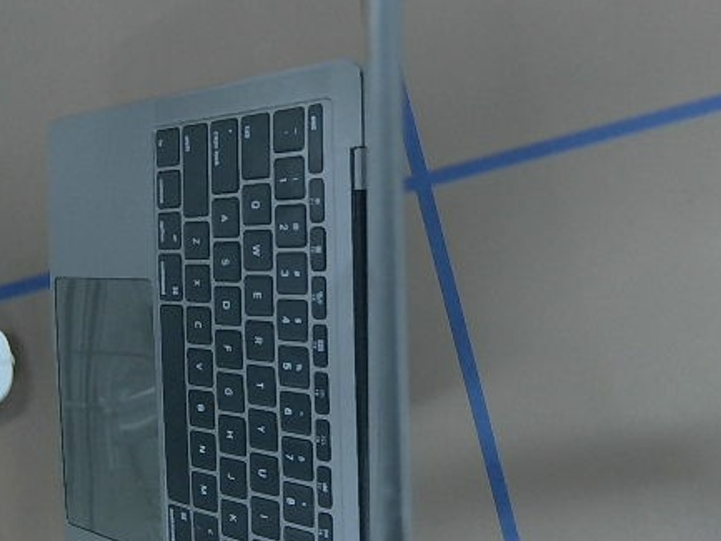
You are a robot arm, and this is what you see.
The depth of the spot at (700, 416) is 51.3 cm.
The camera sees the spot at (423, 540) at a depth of 50.2 cm.
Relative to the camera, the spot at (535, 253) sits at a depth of 50.2 cm.
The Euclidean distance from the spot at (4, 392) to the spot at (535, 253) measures 35.0 cm.
